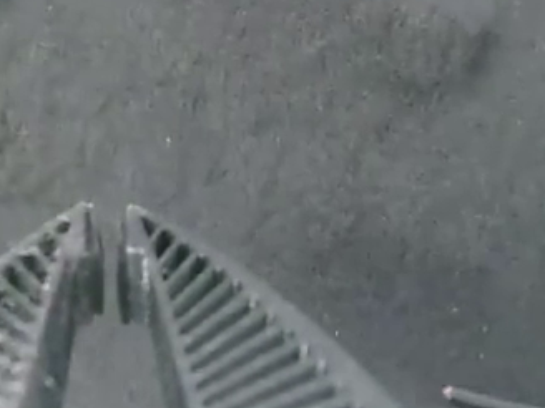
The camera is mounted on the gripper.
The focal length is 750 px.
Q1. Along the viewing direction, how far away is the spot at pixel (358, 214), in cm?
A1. 18.7 cm

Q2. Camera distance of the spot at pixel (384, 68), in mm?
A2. 198 mm

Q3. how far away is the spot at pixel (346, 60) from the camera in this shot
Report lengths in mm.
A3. 198 mm

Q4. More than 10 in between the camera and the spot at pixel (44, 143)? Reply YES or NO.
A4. NO

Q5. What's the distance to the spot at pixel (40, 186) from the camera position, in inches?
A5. 7.3 in

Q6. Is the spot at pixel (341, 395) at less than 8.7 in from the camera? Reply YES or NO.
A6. YES

